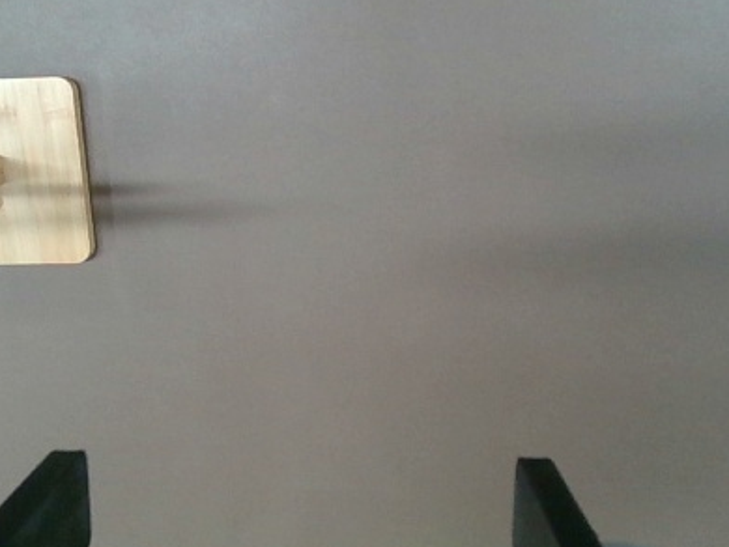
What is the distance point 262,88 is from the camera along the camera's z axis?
0.589m

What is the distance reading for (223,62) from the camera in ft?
1.913

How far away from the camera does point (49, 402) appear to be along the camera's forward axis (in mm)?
673

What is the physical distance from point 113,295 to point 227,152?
168 mm

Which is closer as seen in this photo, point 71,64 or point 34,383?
point 71,64

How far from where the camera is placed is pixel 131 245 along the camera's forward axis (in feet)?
2.064

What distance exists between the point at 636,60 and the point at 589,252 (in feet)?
0.536

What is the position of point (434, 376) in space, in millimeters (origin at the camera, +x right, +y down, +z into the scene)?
(62, 91, 659)

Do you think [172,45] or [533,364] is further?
[533,364]

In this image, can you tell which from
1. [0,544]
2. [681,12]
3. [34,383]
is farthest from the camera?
[34,383]

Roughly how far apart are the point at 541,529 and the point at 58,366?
0.617 meters

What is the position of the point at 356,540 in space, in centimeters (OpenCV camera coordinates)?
(-0.9, 25.4, 70.9)

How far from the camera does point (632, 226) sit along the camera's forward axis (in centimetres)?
61.7

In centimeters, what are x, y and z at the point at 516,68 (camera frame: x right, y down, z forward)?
(12.3, -16.7, 58.1)

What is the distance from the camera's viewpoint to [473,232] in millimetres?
621

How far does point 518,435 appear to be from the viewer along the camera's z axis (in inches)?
26.54

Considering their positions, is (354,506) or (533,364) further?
(354,506)

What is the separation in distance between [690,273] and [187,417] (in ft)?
1.526

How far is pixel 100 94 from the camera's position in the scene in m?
0.592

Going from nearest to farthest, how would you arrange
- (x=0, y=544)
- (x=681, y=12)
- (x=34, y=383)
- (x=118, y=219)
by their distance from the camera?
(x=0, y=544) → (x=681, y=12) → (x=118, y=219) → (x=34, y=383)

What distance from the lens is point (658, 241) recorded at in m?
0.620

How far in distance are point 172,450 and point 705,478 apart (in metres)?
0.494

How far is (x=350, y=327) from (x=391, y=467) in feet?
0.468
